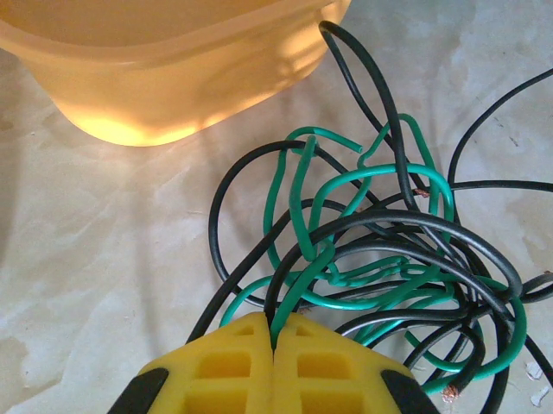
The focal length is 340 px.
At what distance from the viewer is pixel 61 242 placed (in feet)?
0.438

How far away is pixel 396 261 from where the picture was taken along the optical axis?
0.144 m

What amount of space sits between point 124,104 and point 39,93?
0.076 meters

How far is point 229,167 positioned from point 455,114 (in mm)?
135

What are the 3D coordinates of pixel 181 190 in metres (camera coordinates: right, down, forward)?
(-0.040, -0.009, 0.150)

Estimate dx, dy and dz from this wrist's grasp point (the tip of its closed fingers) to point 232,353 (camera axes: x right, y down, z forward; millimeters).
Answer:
(-9, -4, -22)

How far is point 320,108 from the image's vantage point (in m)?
0.180

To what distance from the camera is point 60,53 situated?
89 mm

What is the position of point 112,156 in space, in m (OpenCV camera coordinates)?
(-0.071, -0.024, 0.151)

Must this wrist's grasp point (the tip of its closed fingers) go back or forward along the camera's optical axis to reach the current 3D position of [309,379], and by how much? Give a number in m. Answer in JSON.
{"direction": "back", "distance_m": 0.033}

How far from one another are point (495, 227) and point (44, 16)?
25.1 cm

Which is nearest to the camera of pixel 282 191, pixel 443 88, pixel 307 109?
pixel 282 191

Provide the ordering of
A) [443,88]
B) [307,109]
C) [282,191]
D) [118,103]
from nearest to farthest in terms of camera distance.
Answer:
1. [118,103]
2. [282,191]
3. [307,109]
4. [443,88]

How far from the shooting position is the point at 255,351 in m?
0.071

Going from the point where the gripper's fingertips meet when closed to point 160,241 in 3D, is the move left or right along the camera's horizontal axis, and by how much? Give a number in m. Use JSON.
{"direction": "left", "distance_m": 0.046}

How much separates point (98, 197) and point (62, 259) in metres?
0.028

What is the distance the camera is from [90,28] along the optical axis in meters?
0.173

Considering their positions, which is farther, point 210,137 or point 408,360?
point 210,137

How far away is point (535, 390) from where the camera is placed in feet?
0.454

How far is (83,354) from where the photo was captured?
0.392ft

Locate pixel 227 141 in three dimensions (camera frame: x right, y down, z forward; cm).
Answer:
(-2.1, -3.3, 16.3)

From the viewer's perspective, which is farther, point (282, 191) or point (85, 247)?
point (282, 191)

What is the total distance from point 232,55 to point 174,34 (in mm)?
82

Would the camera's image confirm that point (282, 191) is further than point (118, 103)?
Yes

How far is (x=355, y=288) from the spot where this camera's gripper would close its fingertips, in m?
0.059

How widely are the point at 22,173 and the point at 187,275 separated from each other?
8.3 centimetres

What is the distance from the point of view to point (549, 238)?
16.9 centimetres
